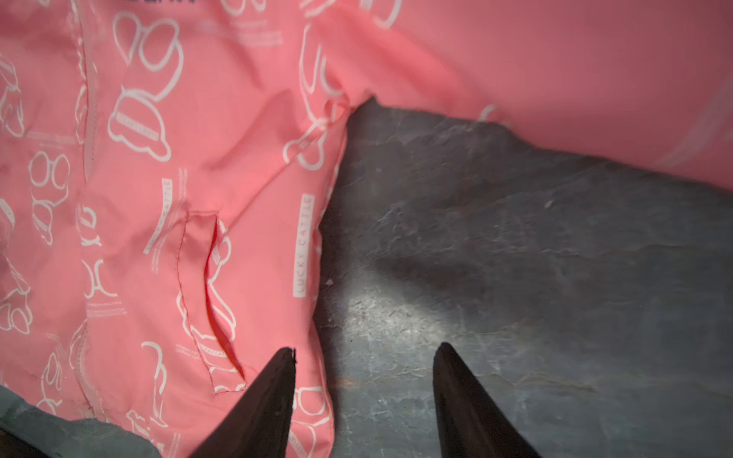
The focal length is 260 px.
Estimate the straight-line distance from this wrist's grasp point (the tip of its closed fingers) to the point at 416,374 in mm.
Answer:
52

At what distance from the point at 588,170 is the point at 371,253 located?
96 millimetres

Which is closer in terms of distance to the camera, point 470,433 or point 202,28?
point 470,433

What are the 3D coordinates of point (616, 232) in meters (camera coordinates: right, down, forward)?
(0.101, 0.003, 0.102)

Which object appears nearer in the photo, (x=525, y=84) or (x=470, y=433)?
(x=470, y=433)

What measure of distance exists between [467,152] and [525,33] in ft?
0.135

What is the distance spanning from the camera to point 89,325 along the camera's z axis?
0.194m

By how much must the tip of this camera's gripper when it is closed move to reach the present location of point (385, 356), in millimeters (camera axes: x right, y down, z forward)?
(12, 15, 42)

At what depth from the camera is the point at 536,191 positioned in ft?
0.352

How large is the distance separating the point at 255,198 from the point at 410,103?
0.088 meters

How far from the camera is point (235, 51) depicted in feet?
0.423

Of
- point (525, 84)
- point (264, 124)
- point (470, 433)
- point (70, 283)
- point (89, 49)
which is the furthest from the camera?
point (70, 283)

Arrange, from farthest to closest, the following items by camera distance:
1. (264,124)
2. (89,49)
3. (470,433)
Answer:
1. (89,49)
2. (264,124)
3. (470,433)

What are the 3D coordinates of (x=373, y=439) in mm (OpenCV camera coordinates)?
(7, 114, 146)

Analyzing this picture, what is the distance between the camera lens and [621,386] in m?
0.107

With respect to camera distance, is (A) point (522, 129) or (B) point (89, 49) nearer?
(A) point (522, 129)

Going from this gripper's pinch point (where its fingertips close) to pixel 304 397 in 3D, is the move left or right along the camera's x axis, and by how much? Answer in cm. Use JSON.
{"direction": "left", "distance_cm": 3.4}

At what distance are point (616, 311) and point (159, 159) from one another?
0.240m

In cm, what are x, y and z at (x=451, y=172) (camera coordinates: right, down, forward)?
(4.1, -2.2, 11.6)

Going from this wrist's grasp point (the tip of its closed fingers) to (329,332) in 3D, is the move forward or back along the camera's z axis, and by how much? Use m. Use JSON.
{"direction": "forward", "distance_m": 0.051}

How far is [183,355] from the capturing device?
0.167 metres

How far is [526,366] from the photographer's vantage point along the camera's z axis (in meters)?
0.117

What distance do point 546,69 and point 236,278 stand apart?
0.535 ft

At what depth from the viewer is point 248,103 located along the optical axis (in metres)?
0.131

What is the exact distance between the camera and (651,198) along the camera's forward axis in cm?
9.7

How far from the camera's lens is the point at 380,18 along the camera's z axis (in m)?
0.094

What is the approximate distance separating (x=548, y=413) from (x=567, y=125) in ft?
0.384
